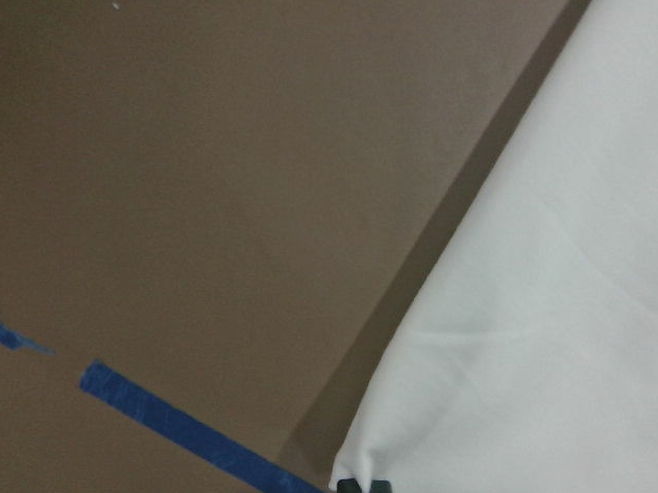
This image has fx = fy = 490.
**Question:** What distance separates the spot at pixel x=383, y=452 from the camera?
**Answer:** I'd estimate 16.2 centimeters.

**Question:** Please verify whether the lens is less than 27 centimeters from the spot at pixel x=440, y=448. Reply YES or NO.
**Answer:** YES

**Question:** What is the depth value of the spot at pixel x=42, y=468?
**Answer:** Roughly 15.4 centimeters from the viewpoint.

